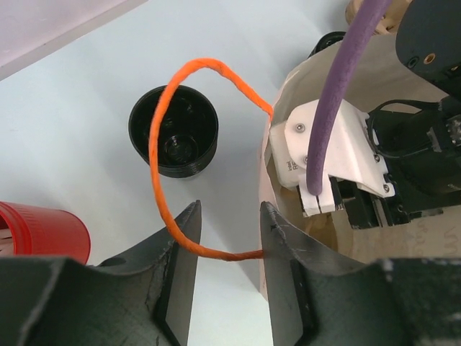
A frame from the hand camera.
The red cup located at [42, 231] — how far ahead of the fingertips along the approach axis, in centimetres? Format: JSON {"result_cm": 5.5}
Which side of the fingers is the red cup located at [42, 231] on, and how far over, in centimetres? Format: JSON Use signs: + is right. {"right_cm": -19.0}
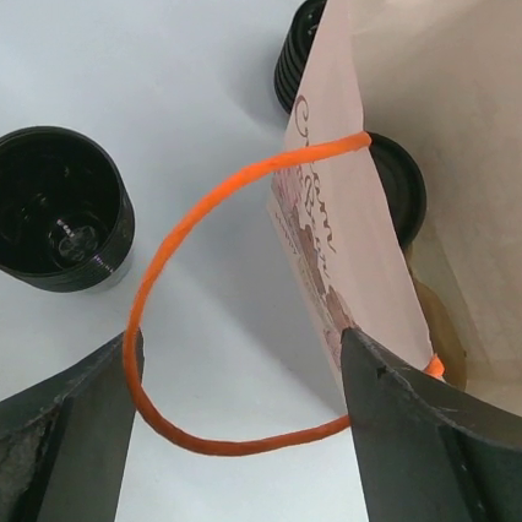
The bag located at [501, 85] — how far ahead of the fingertips along the approach axis, in centimetres? Format: JSON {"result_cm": 18.2}
Which side of the fingers is the bag located at [501, 85] on, and how far over, in centimetres? Format: JSON Count right as positive. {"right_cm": 15.1}
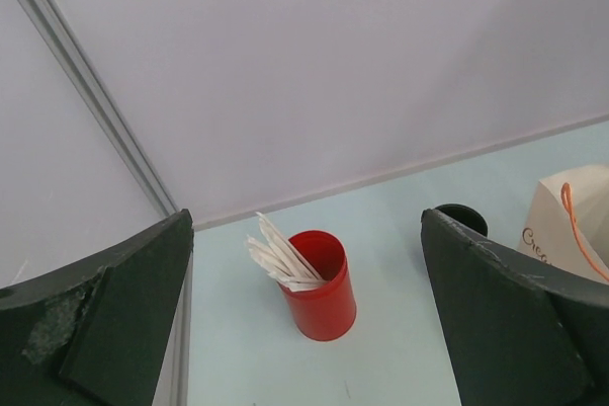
The bag located at [576, 229] — how far ahead of the fingertips along the approach axis, in centimetres? Format: JSON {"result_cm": 12.2}
Which side of the fingers is the bag located at [576, 229] on, and how far over, in centimetres? Format: JSON Use signs: + is right. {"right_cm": 27.0}
